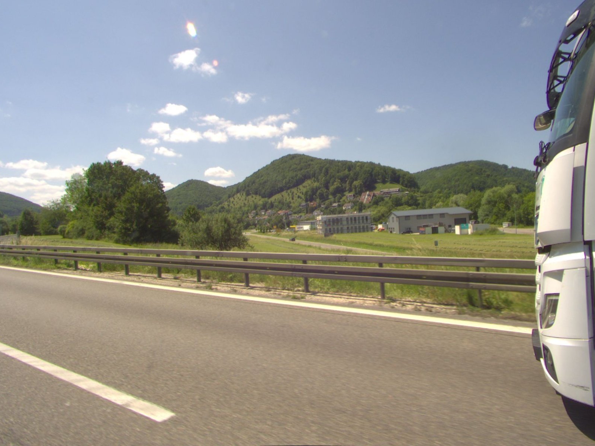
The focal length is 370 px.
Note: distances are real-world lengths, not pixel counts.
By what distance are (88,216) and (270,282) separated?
2738 inches

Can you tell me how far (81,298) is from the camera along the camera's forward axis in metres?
8.73

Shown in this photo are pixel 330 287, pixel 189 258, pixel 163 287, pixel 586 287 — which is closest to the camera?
pixel 586 287

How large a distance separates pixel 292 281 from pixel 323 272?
187 centimetres

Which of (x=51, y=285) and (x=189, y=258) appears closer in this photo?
(x=51, y=285)

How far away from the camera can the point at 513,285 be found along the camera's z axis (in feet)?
21.0

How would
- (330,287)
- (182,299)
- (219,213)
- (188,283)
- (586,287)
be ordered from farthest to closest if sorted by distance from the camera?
(219,213)
(188,283)
(330,287)
(182,299)
(586,287)

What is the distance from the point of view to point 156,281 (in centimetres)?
1147

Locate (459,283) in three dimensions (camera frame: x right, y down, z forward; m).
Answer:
(3.08, 1.11, 6.89)

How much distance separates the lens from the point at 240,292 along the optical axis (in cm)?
945

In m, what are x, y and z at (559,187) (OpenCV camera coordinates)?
(2.72, -0.35, 3.76)

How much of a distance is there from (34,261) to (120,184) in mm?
61969

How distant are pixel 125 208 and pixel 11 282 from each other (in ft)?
169

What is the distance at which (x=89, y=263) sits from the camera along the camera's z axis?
57.1 ft

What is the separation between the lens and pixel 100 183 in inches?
2918

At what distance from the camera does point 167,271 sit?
13.9 m

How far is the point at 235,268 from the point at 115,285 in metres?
3.80

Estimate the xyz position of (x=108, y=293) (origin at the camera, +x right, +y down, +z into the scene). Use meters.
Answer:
(-4.79, 1.73, 9.29)

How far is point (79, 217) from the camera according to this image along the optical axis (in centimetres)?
7386

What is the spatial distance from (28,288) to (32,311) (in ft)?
12.0

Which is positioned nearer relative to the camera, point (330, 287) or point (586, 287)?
point (586, 287)

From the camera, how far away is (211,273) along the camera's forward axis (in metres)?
12.2

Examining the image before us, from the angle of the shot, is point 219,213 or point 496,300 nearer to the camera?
point 496,300
